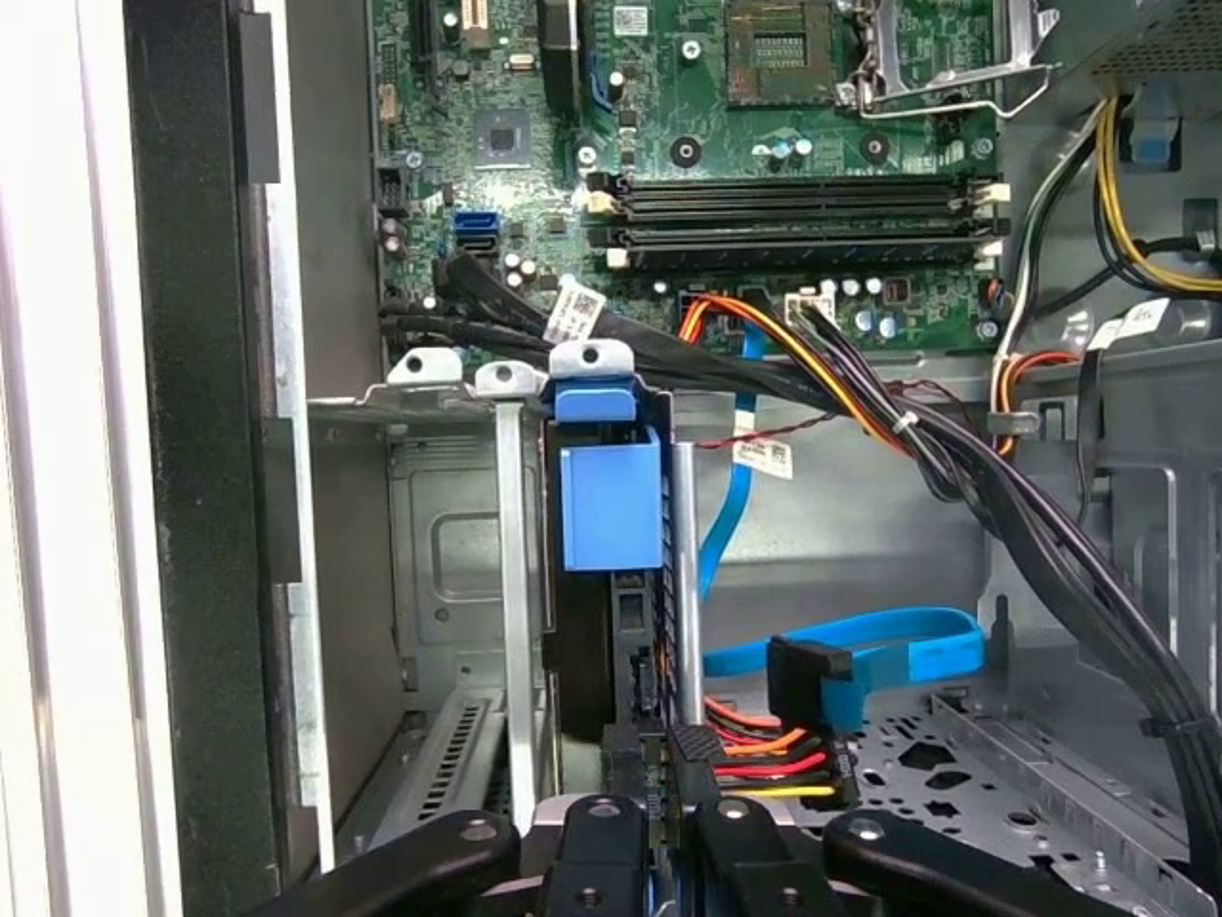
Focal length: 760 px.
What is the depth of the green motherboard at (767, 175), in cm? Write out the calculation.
True size ≈ 24.0 cm
Edge pixels: (377, 175), (990, 175)
Size in pixels = 990 - 377 = 613 px
Distance from the camera = focal length × true size / size in pixels = 760 × 24.0 / 613 = 29.8 cm
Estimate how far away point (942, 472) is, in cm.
24.4
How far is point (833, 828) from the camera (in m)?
0.109
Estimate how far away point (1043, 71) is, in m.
0.275
